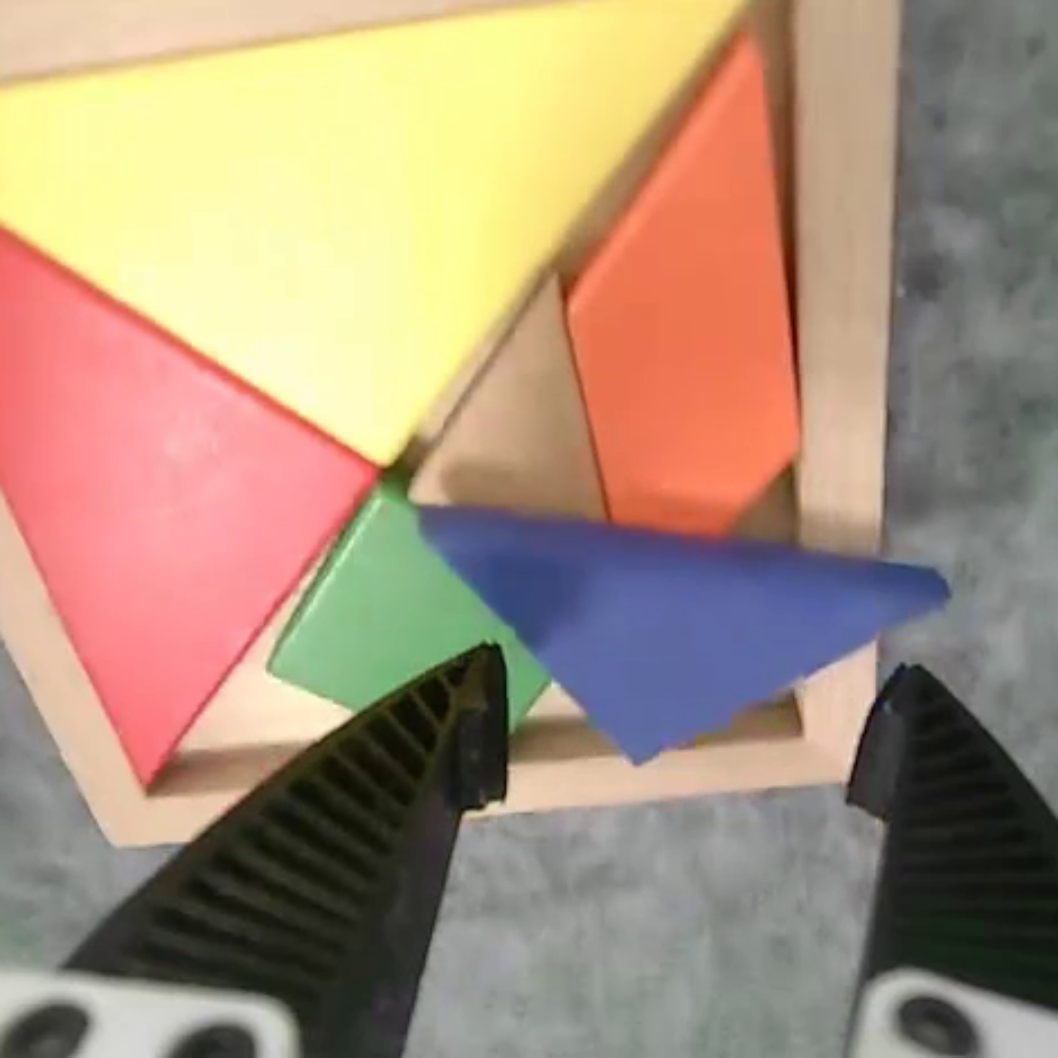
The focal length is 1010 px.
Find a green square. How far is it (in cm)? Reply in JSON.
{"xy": [383, 613], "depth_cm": 13.9}
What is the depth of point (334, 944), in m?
0.08
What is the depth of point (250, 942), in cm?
8.0
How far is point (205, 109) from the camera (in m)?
0.11
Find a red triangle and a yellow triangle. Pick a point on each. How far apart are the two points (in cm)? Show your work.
Red triangle: pixel (174, 505), depth ≈ 13.2 cm
Yellow triangle: pixel (329, 208), depth ≈ 11.3 cm
Difference in the image plane ≈ 4.1 cm
Depth difference = 13.2 − 11.3 = 1.9 cm
Total distance = √(difference in the image plane² + depth difference²) = √(4.1² + 1.9²) = 4.5 cm
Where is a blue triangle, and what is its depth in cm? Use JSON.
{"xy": [669, 631], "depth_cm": 12.9}
